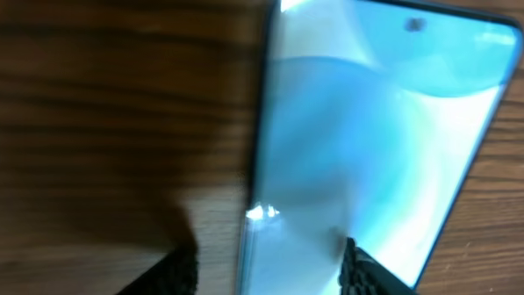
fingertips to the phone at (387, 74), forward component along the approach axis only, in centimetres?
1.0
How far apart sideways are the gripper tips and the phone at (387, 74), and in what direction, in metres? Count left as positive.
-0.032
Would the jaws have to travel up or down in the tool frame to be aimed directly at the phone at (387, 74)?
up
